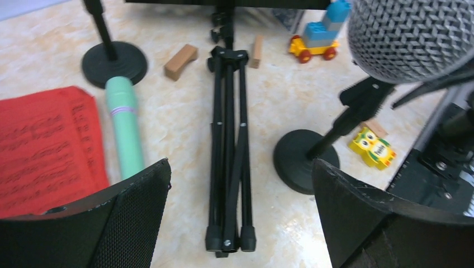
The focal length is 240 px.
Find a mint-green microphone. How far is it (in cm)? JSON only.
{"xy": [121, 97], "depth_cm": 35.6}
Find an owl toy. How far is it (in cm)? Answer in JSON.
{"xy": [369, 146], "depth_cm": 41.0}
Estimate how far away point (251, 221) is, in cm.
26.6
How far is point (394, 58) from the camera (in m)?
0.168
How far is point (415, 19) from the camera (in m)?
0.150
